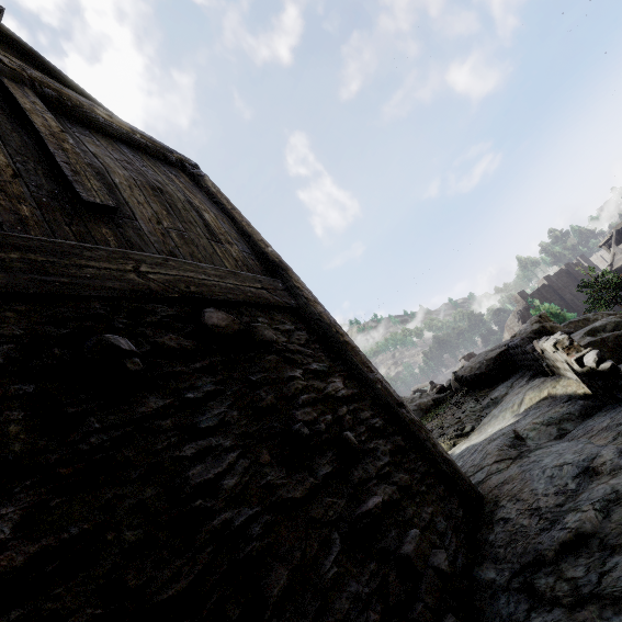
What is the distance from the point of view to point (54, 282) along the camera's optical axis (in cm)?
178

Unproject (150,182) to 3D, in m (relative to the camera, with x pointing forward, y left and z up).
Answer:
(3.36, 1.53, 1.23)

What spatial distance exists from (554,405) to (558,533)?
3353 mm

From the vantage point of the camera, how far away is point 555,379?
5.90 metres

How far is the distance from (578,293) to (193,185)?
5415 cm

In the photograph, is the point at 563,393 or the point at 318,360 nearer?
the point at 318,360

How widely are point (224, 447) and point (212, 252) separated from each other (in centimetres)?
200

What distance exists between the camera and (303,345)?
3.31 m

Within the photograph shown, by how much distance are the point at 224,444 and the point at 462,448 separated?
5146 mm

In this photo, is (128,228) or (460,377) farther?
(460,377)

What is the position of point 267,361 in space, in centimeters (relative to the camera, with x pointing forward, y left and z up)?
(267, 33, -38)

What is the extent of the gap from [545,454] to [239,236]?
3861 mm

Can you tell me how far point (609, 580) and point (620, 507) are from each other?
1.84 feet

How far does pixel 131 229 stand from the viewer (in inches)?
104

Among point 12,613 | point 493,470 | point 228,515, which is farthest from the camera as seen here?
point 493,470

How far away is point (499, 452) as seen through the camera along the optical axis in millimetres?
3963

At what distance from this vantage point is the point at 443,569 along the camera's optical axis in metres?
2.16

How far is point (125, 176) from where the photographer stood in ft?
10.2

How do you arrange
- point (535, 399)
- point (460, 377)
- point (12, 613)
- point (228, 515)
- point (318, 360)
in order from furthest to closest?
point (460, 377), point (535, 399), point (318, 360), point (228, 515), point (12, 613)

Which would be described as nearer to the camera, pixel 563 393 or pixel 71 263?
pixel 71 263

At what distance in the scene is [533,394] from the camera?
5838 millimetres

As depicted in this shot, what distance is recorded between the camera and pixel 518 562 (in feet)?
7.18

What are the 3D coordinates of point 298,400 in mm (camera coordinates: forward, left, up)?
(2572, 89, -659)
